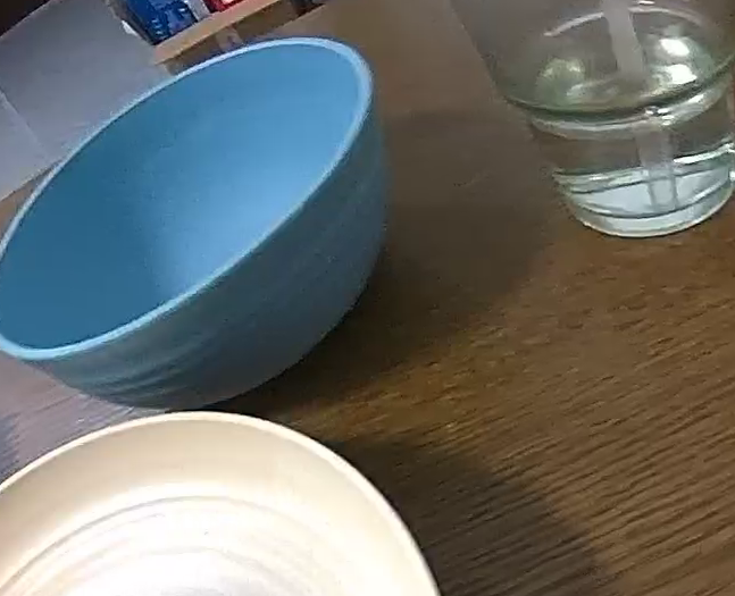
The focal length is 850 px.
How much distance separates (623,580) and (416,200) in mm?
179

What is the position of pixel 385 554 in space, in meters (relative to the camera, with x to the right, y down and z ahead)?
(0.003, 0.051, 0.163)

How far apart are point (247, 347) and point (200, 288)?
0.032 meters

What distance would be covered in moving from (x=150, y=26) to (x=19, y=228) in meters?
1.605

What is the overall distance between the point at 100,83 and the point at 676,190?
3.026m

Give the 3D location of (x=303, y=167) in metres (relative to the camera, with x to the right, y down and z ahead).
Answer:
(-0.025, -0.051, 0.324)

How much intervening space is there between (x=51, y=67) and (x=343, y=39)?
11.237 ft

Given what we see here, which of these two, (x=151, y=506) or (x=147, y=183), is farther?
(x=147, y=183)

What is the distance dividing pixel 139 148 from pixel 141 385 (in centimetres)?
13.1

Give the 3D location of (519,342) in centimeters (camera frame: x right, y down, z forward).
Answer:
(4.7, 1.3, 25.8)

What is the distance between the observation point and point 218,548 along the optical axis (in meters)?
0.194

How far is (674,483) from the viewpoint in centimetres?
20.5

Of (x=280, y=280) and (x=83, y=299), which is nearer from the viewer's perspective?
(x=280, y=280)

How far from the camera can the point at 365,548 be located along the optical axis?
169 millimetres

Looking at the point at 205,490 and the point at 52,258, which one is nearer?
the point at 205,490

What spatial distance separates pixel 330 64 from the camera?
28.7 cm

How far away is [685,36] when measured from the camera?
0.212 metres

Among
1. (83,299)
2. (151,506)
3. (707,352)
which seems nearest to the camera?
(151,506)

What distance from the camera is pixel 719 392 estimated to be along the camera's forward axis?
0.217 meters

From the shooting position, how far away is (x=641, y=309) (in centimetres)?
24.8

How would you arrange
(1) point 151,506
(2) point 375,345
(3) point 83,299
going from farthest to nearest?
(3) point 83,299 → (2) point 375,345 → (1) point 151,506

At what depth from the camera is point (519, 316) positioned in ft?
0.874

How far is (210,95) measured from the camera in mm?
329
